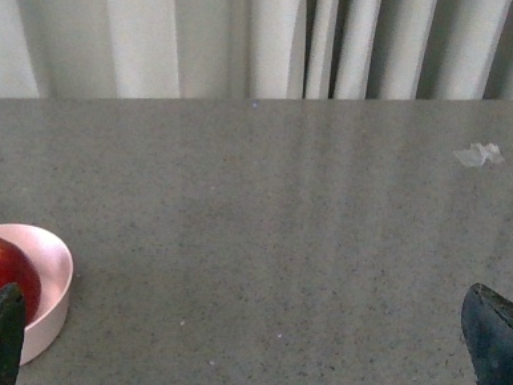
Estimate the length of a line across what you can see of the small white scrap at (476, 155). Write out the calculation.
Actual span ≈ 5.1 cm
Edges: (455, 155), (501, 155)
Span in the image = 501 − 455 = 46 px
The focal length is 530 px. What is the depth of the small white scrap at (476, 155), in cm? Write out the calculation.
Depth = focal length × actual span / span in the image = 530 × 5.1 / 46 = 58.8 cm
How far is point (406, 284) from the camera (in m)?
0.424
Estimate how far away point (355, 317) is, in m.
0.395
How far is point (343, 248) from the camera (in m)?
0.461
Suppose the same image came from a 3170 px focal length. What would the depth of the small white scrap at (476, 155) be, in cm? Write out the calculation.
Depth = focal length × actual span / span in the image = 3170 × 5.1 / 46 = 351.5 cm
